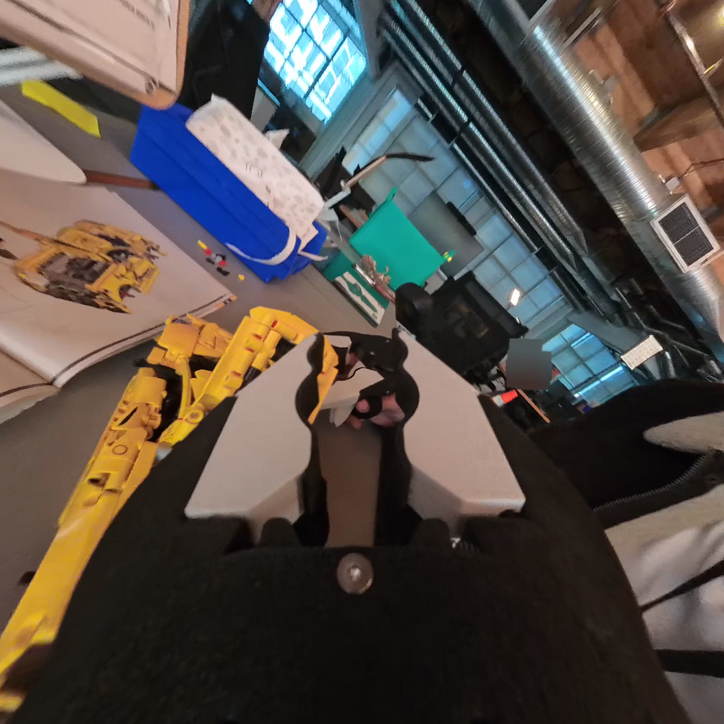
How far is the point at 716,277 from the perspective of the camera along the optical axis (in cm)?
309.8

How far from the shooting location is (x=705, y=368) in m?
4.465

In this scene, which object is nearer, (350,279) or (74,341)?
(74,341)

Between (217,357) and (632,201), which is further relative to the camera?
(632,201)

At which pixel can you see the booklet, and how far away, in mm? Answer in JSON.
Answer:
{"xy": [78, 274], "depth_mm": 261}

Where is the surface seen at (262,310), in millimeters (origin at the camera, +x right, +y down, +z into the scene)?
(-58, -30, 176)

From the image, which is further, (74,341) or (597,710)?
(74,341)

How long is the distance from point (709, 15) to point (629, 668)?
4.130 metres

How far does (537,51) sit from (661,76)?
4.253 feet

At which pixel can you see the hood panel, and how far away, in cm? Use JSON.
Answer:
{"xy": [117, 470], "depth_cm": 15.5}

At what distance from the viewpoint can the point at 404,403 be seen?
0.369ft

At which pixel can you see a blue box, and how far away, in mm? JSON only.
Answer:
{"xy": [203, 188], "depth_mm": 463}

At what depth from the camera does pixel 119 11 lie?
267 mm

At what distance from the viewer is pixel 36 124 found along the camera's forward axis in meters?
0.362

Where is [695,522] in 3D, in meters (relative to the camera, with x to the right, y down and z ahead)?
(0.282, 0.136, 0.257)

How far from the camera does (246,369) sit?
0.174 m

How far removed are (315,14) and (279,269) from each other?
22.076ft

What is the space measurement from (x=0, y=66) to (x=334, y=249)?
87.4cm

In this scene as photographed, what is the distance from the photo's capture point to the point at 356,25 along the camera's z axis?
4.729m

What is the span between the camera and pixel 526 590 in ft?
0.157
